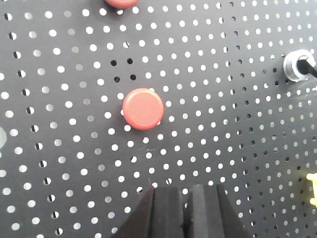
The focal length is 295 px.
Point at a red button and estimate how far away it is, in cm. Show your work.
Pixel: (142, 108)
Edge pixels: (122, 109), (164, 109)
Apparent span = 164 - 122 = 42 px
True span ≈ 4.0 cm
Depth = focal length × true span / apparent span = 295 × 4.0 / 42 = 28.1 cm
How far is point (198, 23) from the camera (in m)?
0.32
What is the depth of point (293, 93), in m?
0.38
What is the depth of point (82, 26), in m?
0.27
